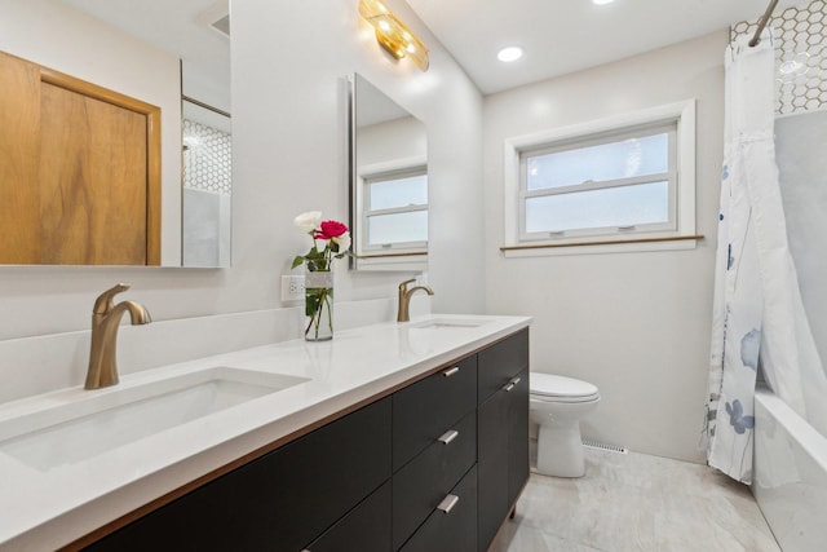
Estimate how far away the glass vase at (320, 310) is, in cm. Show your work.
Endpoints: (319, 271), (318, 341)
True size ~ 22.5 cm
Size in pixels = sqrt((319 - 318)**2 + (341 - 271)**2) = 70 px
Focal length ~ 400 px
Depth = focal length * true size / size in pixels = 400 * 22.5 / 70 = 128.6 cm
